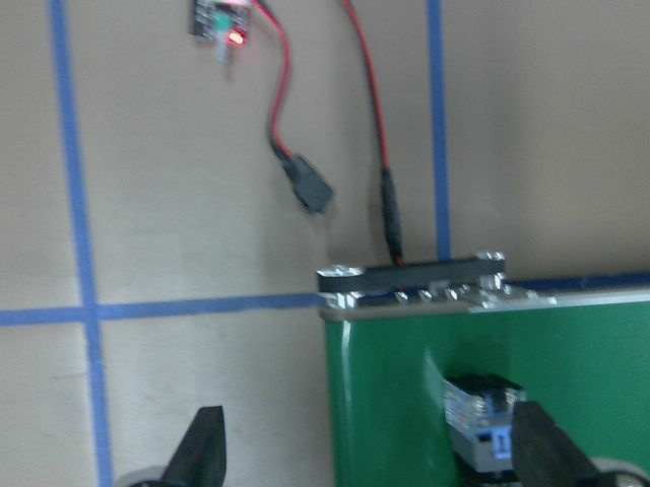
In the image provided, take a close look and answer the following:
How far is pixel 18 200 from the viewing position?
29.3 centimetres

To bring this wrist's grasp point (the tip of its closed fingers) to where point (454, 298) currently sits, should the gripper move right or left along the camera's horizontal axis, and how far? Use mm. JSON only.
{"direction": "right", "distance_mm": 59}

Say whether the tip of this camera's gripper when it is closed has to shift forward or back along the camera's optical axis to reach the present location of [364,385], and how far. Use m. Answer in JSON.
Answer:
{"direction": "forward", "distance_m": 0.095}

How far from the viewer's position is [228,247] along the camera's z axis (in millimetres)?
312

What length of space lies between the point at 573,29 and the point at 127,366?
15.20 inches

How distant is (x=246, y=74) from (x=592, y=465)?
0.278 m

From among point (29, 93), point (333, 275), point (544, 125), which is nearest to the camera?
point (333, 275)

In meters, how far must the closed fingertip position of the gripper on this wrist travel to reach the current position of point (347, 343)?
0.092

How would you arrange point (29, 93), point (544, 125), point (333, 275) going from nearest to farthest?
point (333, 275)
point (29, 93)
point (544, 125)

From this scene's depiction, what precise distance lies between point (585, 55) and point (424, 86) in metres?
0.124

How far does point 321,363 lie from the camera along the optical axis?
32.4cm

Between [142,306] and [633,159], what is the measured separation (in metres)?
0.364

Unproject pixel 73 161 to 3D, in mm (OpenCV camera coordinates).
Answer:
(-160, -53, 295)

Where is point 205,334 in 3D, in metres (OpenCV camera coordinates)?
(-0.081, 0.059, 0.313)

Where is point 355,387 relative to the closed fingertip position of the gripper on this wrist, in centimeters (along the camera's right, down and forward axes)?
(0.3, 1.9, 9.5)

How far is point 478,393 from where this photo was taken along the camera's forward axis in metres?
0.243

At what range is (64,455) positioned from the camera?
307 millimetres

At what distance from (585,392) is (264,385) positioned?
0.199 m

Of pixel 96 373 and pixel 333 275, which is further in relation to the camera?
pixel 96 373

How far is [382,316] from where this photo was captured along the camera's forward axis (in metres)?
0.253

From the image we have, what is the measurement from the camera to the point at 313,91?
0.311 m

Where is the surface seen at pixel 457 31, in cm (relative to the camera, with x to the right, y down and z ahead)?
(8.9, -14.6, 32.2)

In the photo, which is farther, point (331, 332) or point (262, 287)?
point (262, 287)

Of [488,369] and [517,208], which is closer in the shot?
[488,369]

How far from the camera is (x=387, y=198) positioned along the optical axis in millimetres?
316

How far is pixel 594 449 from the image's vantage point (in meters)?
0.277

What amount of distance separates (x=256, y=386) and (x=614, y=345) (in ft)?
0.736
